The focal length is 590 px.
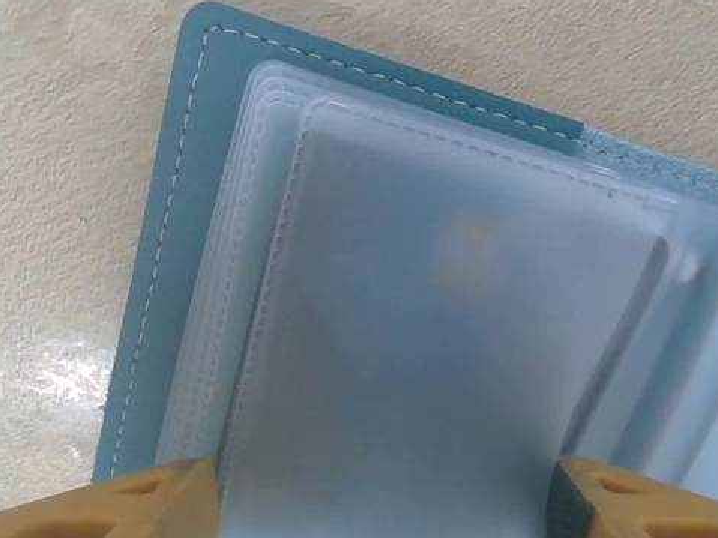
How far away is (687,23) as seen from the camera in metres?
0.087

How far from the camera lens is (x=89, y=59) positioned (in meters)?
0.091

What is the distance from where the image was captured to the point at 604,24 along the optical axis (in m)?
0.087

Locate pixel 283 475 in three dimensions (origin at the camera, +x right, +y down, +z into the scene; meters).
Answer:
(-0.012, 0.033, 0.096)

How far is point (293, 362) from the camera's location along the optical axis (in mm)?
92

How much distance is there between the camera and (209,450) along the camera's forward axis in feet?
0.318

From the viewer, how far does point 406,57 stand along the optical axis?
0.089m

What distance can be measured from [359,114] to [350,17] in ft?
0.053

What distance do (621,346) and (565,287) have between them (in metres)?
0.014

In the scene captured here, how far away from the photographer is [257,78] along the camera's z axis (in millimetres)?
86

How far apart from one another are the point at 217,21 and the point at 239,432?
0.207 feet

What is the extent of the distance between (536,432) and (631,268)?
3.0 centimetres

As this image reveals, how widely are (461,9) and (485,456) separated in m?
0.069

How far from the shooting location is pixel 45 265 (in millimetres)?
99

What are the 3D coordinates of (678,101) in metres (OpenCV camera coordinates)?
(0.049, -0.026, 0.090)

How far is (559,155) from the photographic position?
0.283ft

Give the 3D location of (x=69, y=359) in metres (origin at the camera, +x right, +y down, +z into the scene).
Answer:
(-0.050, 0.016, 0.103)

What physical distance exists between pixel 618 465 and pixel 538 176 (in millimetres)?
51
